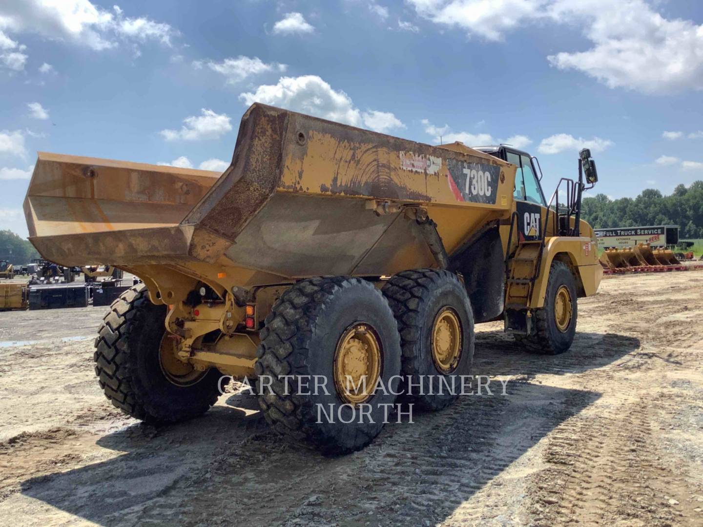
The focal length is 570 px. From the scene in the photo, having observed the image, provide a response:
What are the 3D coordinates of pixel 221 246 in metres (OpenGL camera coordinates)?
(-0.73, 0.10, -3.19)

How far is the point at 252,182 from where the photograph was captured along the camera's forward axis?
3.11 m

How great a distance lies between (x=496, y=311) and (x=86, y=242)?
4.21 m

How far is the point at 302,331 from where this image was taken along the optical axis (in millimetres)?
3369

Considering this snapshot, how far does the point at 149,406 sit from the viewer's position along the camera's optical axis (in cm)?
434

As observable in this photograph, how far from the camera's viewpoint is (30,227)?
3832 mm

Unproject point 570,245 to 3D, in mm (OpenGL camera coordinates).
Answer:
(2859, 232, -7367)

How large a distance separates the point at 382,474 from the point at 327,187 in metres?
1.76

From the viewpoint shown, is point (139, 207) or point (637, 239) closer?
point (139, 207)

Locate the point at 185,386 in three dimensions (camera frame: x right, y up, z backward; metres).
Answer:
(-1.37, -1.01, -4.66)

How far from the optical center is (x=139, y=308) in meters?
4.40

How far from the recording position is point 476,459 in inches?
141

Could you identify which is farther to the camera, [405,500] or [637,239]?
[637,239]

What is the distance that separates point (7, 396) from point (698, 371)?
7.12 m

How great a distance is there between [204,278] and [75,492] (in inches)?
57.6

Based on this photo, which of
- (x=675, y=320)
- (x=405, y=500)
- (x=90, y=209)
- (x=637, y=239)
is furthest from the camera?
(x=637, y=239)

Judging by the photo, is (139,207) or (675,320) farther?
(675,320)

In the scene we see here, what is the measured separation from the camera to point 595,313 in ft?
38.2

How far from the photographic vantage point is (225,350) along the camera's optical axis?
412 centimetres

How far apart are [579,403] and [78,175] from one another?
4450 millimetres

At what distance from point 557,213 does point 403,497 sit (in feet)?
18.4

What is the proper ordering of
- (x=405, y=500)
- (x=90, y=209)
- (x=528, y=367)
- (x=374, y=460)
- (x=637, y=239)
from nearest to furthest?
1. (x=405, y=500)
2. (x=374, y=460)
3. (x=90, y=209)
4. (x=528, y=367)
5. (x=637, y=239)

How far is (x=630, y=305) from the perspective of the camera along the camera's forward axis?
12758mm
